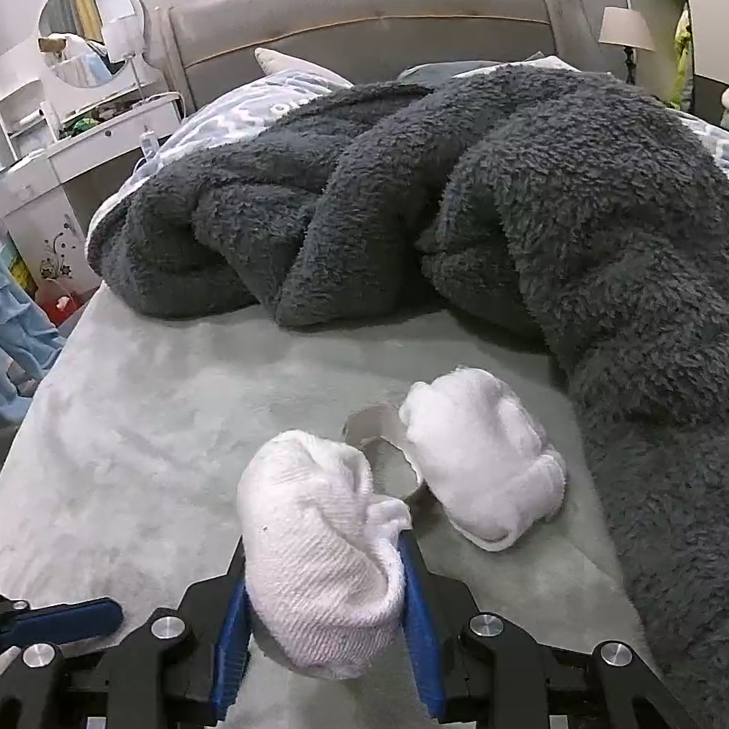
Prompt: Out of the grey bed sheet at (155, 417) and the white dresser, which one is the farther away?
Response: white dresser

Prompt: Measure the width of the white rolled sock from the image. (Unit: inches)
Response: 1.5

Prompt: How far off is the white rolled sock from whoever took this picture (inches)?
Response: 3.7

